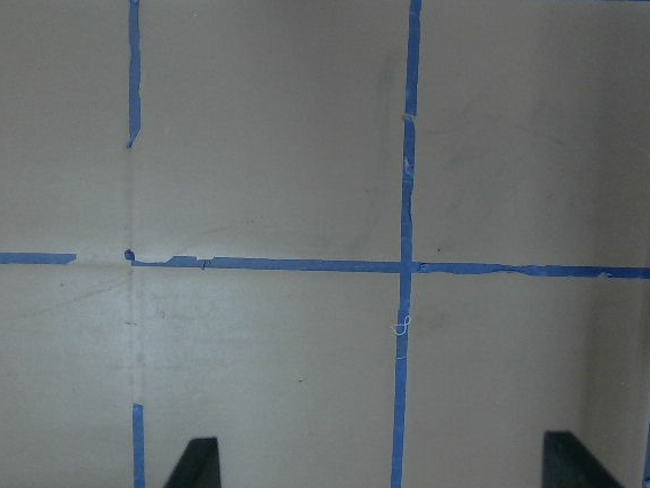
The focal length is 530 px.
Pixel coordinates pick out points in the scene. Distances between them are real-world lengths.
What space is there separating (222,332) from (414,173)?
8.97 inches

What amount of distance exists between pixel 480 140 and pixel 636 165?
0.14 m

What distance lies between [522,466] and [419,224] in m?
0.25

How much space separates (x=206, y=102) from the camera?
47.6cm

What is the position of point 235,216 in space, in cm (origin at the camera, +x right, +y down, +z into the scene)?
(-8.1, -2.5, 48.4)

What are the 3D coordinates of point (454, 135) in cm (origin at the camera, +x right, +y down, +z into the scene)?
(11.4, -9.6, 46.8)

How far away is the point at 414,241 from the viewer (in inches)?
18.84

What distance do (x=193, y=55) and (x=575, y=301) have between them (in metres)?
0.41

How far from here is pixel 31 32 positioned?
18.75 inches

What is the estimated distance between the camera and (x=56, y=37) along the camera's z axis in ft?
1.56

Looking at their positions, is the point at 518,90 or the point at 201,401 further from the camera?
the point at 201,401

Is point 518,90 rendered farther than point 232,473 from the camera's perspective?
No

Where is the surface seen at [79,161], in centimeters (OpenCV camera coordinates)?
(-22.1, -7.4, 48.5)

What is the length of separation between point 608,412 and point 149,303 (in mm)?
439

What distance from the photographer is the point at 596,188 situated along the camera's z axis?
1.531ft

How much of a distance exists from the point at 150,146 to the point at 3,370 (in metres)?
0.26

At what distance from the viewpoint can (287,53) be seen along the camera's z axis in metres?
0.47

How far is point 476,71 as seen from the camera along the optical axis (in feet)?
1.52

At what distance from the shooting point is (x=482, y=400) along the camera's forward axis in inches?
19.26

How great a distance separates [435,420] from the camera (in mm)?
493

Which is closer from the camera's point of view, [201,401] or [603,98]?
[603,98]
